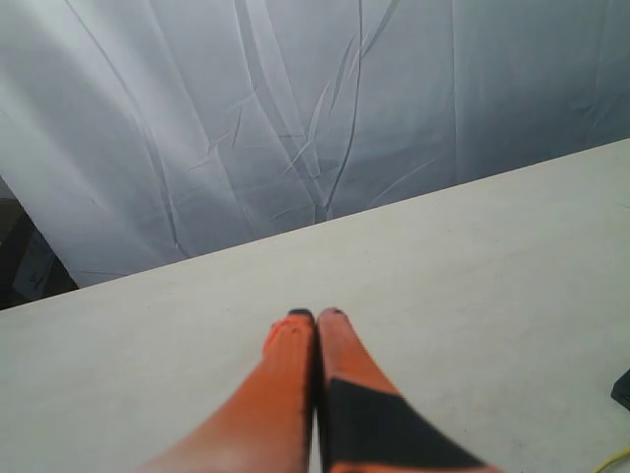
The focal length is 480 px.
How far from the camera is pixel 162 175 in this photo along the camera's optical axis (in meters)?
0.781

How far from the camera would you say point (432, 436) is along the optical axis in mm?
69

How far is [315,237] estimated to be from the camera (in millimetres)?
715

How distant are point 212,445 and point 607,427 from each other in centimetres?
49.2

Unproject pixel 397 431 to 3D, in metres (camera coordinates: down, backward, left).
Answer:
(0.031, -0.069, -0.012)

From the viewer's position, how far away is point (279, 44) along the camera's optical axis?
0.702 metres

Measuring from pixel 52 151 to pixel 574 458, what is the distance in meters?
0.737

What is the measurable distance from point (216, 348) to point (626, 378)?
16.73 inches

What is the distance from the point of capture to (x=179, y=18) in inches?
25.83

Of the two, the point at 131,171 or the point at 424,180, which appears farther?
the point at 424,180

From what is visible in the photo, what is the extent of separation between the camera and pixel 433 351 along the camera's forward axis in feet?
1.739

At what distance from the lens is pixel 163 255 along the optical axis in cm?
85.0

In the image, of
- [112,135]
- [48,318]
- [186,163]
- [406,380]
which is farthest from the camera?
[186,163]

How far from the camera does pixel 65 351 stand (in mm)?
627

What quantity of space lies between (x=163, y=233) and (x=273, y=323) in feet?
1.089

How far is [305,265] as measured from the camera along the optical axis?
0.671m

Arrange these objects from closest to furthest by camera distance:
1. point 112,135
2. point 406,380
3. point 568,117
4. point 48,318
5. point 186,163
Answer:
point 406,380, point 48,318, point 112,135, point 186,163, point 568,117

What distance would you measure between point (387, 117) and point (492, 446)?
51.8 centimetres

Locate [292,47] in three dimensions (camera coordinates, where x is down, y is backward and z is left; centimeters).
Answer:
(-24.3, -70.9, 3.0)

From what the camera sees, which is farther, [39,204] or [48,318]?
[39,204]

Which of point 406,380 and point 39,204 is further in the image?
point 39,204

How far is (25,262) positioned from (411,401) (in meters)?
0.740

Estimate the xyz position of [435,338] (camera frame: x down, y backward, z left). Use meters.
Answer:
(0.138, -0.542, -0.136)
